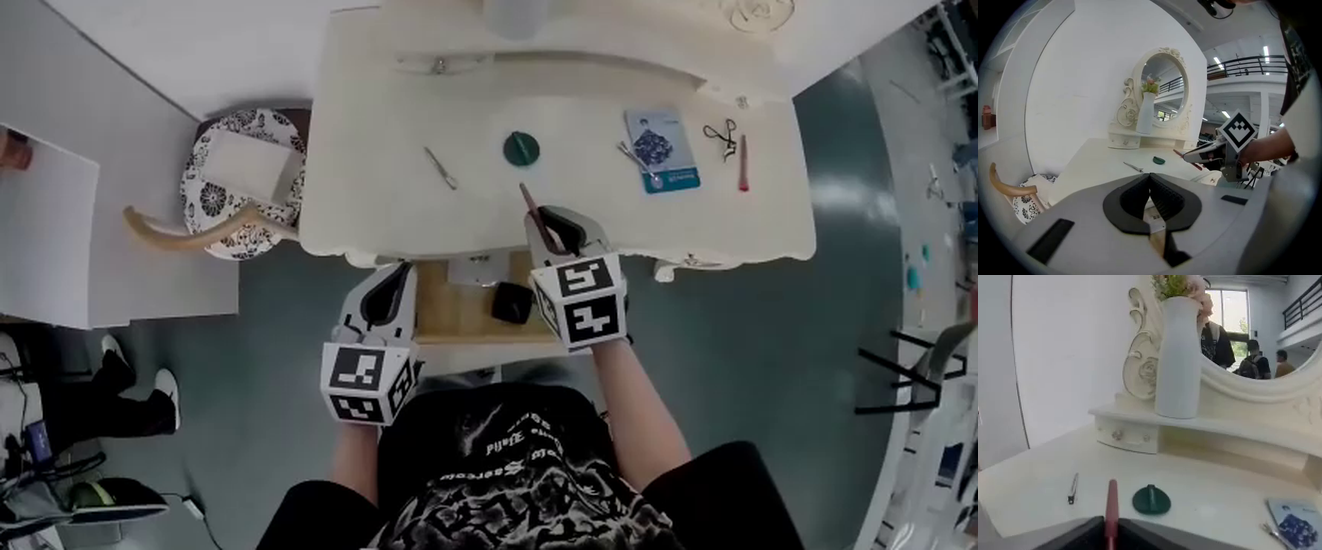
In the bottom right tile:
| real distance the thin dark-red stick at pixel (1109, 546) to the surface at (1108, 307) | 22.9 inches |
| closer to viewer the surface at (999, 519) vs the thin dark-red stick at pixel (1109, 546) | The thin dark-red stick at pixel (1109, 546) |
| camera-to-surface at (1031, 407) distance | 28.5 inches |
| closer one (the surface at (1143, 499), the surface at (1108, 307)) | The surface at (1143, 499) |
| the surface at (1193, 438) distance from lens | 16.7 inches |
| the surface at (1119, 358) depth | 19.3 inches |
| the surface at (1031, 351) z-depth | 25.1 inches |
